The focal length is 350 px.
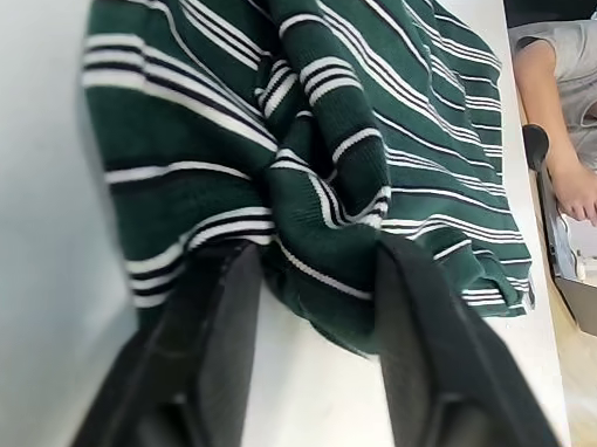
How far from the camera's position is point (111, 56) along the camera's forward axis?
8.1 cm

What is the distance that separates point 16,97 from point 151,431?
6.8 cm

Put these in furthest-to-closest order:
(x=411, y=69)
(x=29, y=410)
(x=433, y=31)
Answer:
(x=433, y=31), (x=411, y=69), (x=29, y=410)

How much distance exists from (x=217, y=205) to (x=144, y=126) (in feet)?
0.076

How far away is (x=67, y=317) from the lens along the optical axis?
0.070 m

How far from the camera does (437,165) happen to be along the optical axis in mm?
181

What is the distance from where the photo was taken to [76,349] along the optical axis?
0.070 meters

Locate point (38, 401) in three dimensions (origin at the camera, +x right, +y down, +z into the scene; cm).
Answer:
(-4.7, 3.3, 6.4)

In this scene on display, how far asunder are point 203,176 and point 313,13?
0.218ft

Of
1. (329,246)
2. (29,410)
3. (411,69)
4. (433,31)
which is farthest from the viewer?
(433,31)

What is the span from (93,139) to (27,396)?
0.170ft

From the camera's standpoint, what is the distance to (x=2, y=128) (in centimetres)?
6.9

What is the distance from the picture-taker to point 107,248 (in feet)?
0.247

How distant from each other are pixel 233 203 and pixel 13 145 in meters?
0.044

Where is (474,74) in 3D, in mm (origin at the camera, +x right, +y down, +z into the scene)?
(138, -117, 282)

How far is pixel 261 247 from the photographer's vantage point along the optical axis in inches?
3.51

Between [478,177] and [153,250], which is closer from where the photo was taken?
[153,250]

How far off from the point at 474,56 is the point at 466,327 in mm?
288

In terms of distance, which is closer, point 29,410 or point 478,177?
point 29,410

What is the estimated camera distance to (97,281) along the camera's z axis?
73 mm

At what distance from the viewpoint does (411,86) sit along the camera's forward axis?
175mm

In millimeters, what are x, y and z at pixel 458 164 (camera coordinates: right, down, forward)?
(93, -34, 207)

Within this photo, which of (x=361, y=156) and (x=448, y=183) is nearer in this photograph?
(x=361, y=156)
